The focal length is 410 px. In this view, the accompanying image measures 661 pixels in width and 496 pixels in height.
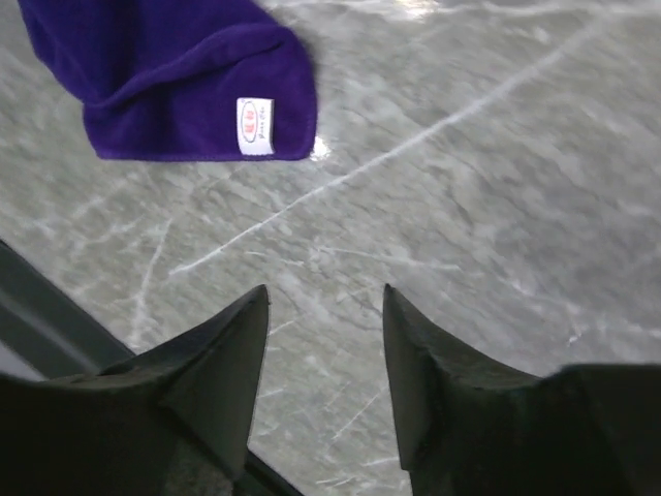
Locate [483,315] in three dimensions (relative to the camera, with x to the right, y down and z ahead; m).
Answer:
(0.094, 0.045, 0.263)

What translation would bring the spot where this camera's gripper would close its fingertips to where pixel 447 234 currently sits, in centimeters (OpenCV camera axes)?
(7.3, -2.6, 10.2)

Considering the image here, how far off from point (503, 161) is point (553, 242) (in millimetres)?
56

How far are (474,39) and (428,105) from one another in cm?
4.0

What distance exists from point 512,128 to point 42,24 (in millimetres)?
293

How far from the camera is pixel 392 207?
0.256 m

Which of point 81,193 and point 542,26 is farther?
point 81,193

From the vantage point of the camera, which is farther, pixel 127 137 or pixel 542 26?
pixel 127 137

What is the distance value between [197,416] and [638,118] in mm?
239

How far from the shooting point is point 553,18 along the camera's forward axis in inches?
7.84

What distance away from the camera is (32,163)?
0.332 meters

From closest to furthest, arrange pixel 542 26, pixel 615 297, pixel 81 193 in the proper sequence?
pixel 542 26 → pixel 615 297 → pixel 81 193

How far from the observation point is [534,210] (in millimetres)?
232

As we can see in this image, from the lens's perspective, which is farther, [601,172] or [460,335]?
[460,335]

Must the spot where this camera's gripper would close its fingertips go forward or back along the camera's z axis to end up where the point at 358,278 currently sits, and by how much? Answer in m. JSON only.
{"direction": "forward", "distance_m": 0.131}

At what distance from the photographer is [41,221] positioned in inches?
13.85

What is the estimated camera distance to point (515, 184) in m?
0.231

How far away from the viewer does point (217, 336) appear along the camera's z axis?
96 millimetres

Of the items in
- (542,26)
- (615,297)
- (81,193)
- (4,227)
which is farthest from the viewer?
(4,227)

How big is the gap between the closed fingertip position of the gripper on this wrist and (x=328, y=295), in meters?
0.144

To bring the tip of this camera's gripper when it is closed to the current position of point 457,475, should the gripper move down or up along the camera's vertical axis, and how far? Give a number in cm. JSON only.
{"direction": "down", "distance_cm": 1.8}

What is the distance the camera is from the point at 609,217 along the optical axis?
0.222 meters

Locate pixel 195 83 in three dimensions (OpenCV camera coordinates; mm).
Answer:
(-91, -104, 258)

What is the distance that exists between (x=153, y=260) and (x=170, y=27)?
0.175 m

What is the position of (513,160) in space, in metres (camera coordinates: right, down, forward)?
(0.098, -0.048, 0.226)

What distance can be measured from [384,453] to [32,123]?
386mm

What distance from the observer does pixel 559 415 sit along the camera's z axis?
35 mm
